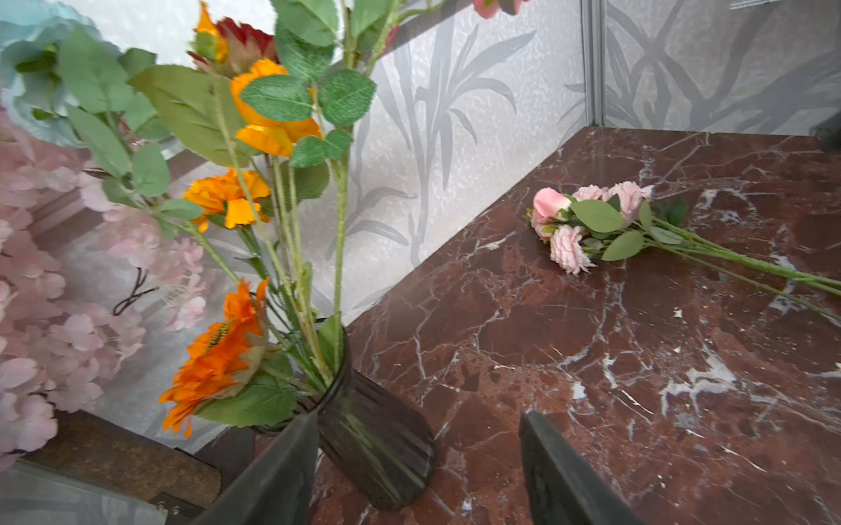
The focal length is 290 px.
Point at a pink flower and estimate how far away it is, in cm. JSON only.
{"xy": [567, 254], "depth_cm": 43.8}
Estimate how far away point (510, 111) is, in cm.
65.8
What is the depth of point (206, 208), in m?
0.25
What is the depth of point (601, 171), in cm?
61.4
